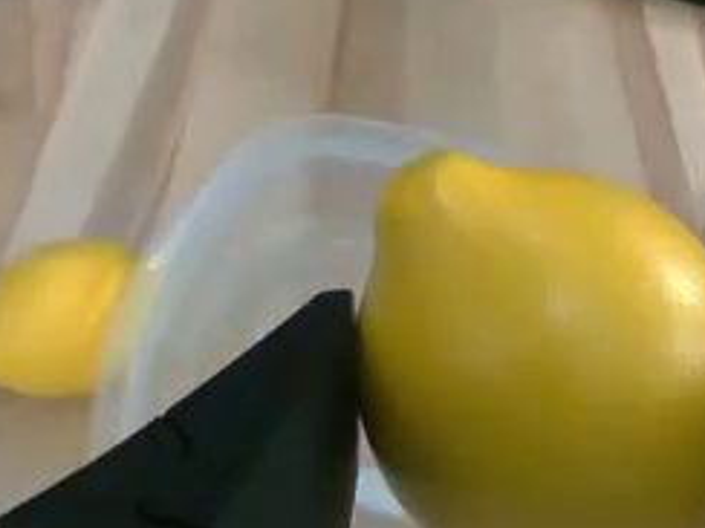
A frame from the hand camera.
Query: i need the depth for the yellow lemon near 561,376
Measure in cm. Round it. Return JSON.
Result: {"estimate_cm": 9}
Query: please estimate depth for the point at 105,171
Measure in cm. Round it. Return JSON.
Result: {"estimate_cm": 34}
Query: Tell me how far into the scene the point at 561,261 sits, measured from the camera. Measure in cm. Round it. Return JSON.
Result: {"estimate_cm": 9}
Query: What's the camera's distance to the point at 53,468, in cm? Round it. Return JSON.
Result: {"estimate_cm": 28}
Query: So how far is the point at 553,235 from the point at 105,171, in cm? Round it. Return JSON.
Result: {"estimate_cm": 27}
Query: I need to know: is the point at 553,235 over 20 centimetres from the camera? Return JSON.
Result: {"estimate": false}
